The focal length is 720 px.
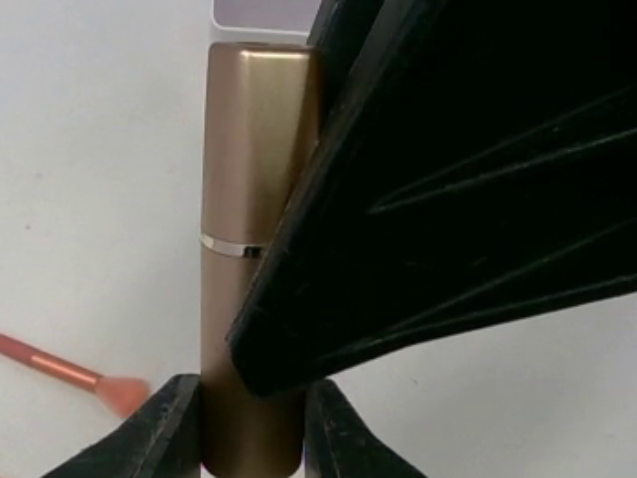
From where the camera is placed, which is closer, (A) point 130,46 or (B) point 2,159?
(B) point 2,159

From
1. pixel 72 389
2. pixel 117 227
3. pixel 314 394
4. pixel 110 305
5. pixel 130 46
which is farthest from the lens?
pixel 130 46

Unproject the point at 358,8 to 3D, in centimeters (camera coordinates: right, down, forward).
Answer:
(0.7, -3.9, 12.7)

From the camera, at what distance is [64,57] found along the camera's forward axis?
1.671ft

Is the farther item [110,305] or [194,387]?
[110,305]

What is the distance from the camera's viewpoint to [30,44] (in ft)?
1.68

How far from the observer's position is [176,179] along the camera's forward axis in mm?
470

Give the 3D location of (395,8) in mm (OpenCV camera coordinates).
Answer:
(10, -31, 100)

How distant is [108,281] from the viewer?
42.5 centimetres

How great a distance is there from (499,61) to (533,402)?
361mm

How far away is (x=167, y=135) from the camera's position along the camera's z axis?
487mm

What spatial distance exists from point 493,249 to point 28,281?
1.204 feet

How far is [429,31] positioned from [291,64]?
3.0 cm

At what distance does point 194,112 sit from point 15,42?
14.0cm

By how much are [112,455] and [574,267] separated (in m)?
0.07

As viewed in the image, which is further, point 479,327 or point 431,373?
point 431,373

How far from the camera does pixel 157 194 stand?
462 mm

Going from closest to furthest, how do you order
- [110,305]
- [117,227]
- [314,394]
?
[314,394] → [110,305] → [117,227]

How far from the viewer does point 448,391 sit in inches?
16.56

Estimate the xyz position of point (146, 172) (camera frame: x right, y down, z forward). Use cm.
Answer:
(-11.3, -4.3, 46.9)

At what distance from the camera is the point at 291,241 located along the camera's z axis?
0.11 m

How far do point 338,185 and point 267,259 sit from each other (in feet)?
0.06

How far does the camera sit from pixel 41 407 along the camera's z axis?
379mm
